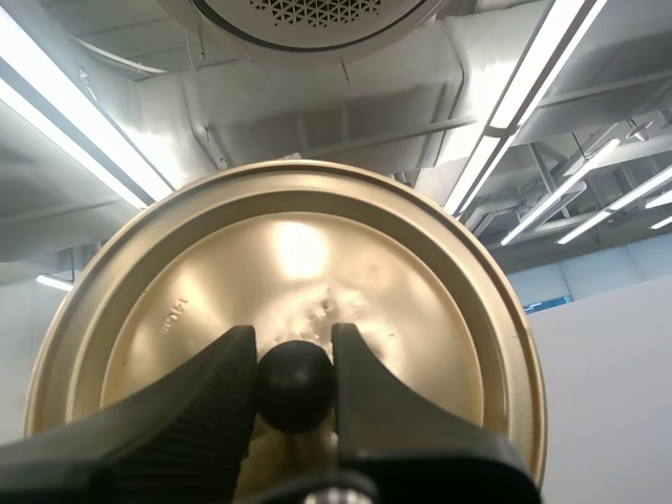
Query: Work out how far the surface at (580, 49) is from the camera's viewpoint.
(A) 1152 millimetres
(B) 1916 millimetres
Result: B
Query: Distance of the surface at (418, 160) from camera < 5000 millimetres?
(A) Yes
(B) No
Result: A
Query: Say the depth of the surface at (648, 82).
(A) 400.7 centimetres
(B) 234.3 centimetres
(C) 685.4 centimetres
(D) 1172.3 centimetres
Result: B
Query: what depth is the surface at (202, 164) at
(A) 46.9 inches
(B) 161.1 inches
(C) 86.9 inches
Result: C
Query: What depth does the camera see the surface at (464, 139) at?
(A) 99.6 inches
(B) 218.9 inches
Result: A
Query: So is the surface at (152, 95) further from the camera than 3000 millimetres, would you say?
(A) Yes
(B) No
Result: B
